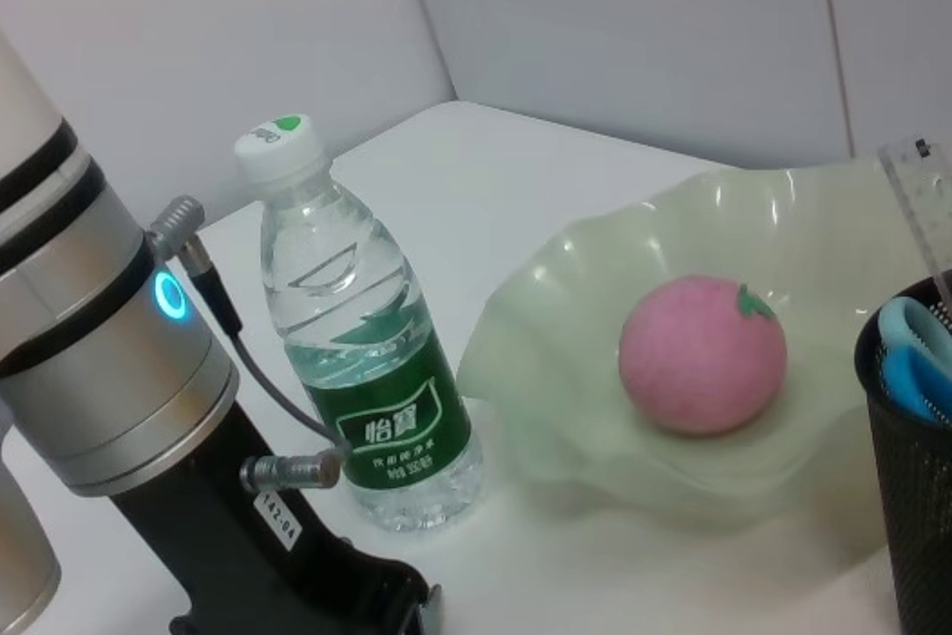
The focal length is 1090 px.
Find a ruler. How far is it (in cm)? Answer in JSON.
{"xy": [925, 198], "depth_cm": 30.1}
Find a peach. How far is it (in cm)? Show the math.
Position in the image: (703, 359)
Opposite edges: (619, 355), (786, 355)
Span in pixels = 786 - 619 = 167 px
Real span ≈ 6.3 cm
Distance = focal length × real span / span in pixels = 1090 × 6.3 / 167 = 41.1 cm
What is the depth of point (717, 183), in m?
0.509
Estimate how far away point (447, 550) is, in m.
0.445
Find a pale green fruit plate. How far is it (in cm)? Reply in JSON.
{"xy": [554, 397], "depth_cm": 46.9}
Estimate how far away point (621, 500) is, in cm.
43.4
